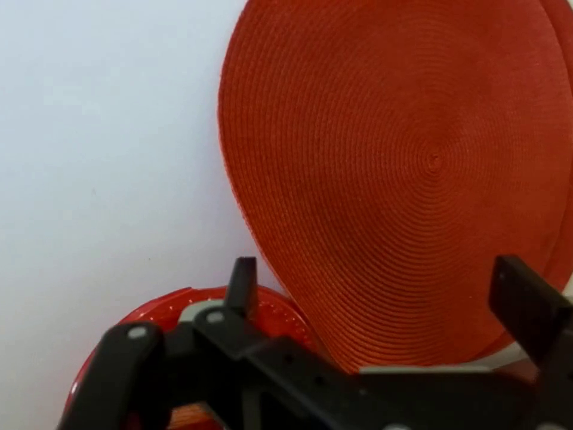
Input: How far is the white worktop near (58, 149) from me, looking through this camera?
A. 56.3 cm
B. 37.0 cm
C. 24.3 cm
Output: C
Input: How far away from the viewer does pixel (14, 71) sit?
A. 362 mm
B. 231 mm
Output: B
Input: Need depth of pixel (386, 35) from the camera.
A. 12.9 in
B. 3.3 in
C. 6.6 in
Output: A
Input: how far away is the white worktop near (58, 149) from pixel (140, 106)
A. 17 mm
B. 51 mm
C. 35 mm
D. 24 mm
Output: B
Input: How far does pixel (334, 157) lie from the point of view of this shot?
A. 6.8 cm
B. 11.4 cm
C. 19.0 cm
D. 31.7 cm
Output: D
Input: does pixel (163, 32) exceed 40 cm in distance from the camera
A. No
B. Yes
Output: A
